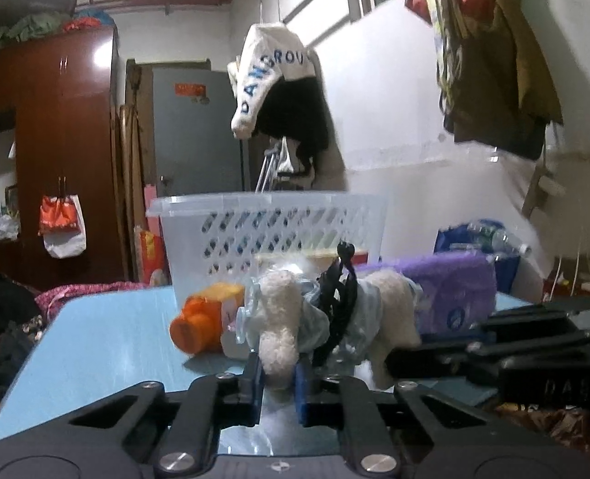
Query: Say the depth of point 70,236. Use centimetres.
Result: 203.2
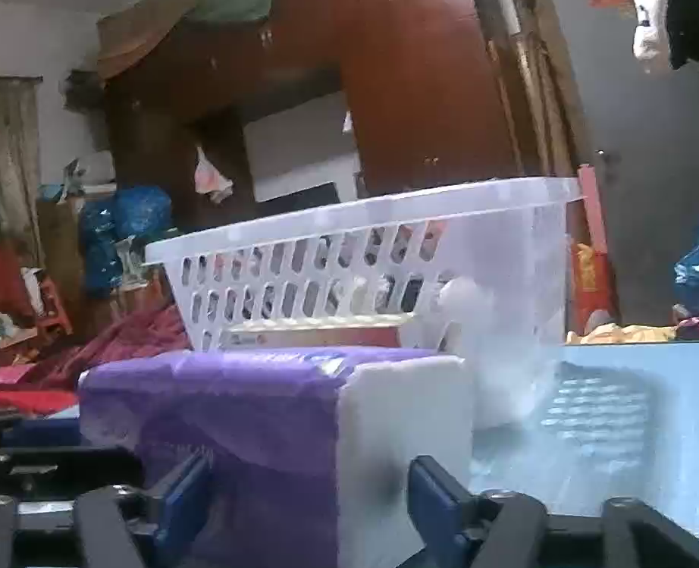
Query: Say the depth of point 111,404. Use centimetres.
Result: 16.8
